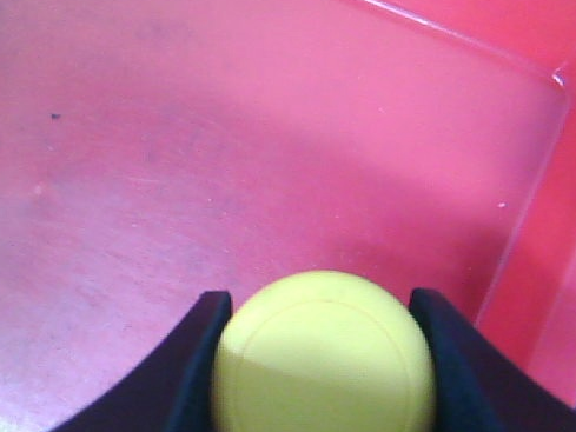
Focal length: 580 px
Can you tell how far pixel x=256, y=354 is from the camera? In centimetres, please. Number only.
Answer: 10.6
What is the depth value of pixel x=423, y=391? In centimetres, please. Number only.
Answer: 10.2
Need depth of pixel x=328, y=416 from the camera. In centimetres, please. Number only.
Answer: 10.2
Please give distance of pixel x=324, y=150 from pixel x=256, y=354. In centimetres, please. Number only.
Answer: 10.7
What's the camera depth reading for pixel x=432, y=414? In centimetres, please. Number only.
Answer: 9.7
depth from camera for pixel x=431, y=347
In centimetres, please. Number only.
Answer: 9.9
What is the distance between the camera and pixel x=324, y=150? In centimetres, please. Number only.
Answer: 20.0
Is pixel x=383, y=88 less than 30 cm out from the lens?
Answer: Yes
